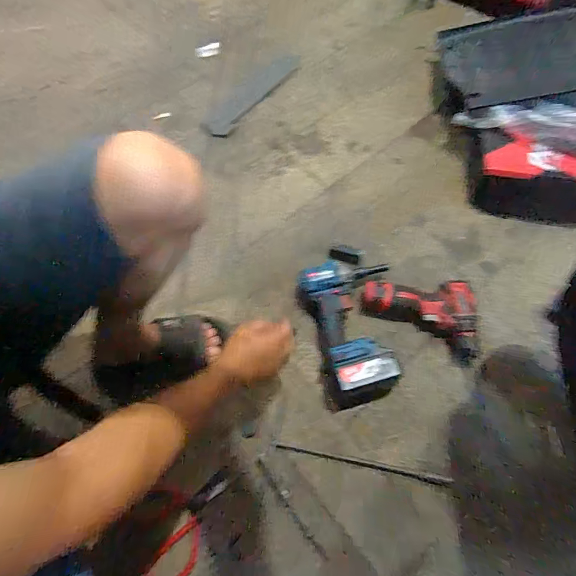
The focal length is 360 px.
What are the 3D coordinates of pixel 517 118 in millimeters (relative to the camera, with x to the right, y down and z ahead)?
(491, -362, 756)

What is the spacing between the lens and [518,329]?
0.672m

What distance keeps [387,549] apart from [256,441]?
0.798ft

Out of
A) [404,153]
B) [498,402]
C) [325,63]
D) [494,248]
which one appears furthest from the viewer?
[325,63]

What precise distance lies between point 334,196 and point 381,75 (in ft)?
1.537

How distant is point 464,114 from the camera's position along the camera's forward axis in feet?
2.678

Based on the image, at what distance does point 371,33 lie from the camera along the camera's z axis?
1.120m

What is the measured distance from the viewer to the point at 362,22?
1.151m

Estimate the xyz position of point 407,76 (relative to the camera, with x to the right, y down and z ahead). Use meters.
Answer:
(0.341, -0.605, 1.015)

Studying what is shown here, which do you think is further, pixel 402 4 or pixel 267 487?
pixel 402 4

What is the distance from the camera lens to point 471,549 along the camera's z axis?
507mm

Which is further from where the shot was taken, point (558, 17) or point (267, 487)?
point (558, 17)

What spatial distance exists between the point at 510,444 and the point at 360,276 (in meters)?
0.362

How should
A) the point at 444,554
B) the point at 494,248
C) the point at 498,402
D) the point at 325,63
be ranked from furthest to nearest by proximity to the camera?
the point at 325,63 → the point at 494,248 → the point at 498,402 → the point at 444,554

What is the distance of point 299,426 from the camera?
613mm

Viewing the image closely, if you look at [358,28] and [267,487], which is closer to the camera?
[267,487]

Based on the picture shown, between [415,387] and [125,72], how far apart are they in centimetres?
124.0

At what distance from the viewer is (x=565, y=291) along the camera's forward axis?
68.9 centimetres

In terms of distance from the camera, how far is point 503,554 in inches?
19.32

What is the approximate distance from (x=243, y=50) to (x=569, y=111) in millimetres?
979

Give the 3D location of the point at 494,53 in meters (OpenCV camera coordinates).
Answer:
(0.538, -0.609, 0.916)

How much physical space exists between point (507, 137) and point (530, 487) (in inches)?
26.53

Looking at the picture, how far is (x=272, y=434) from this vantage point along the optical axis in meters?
0.609
